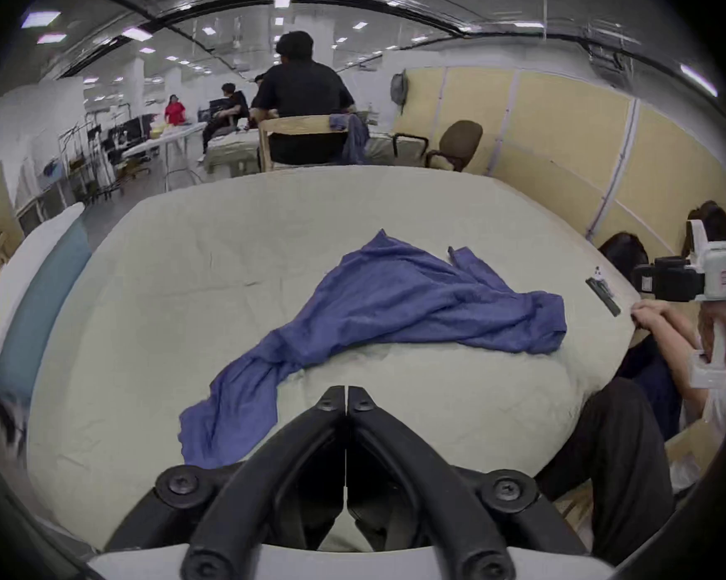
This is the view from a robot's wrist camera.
(1) is pixel [279, 419] closer than 13 centimeters to the camera
Return JSON.
Solution: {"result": false}
(2) is pixel [281, 142] closer than 50 centimeters to the camera
Return JSON.
Solution: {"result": false}
(3) is pixel [276, 356] closer than 10 centimeters to the camera
Return JSON.
Solution: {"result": false}
(4) is pixel [477, 312] closer than 23 centimeters to the camera
Return JSON.
Solution: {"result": false}
(5) is pixel [287, 238] closer than 40 centimeters to the camera
Return JSON.
Solution: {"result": false}
(6) is pixel [454, 126] closer than 68 centimeters to the camera
Return JSON.
Solution: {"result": false}
(7) I'd like the distance from the camera to pixel [397, 198]. [centimetres] Return JSON.
Solution: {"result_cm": 74.7}
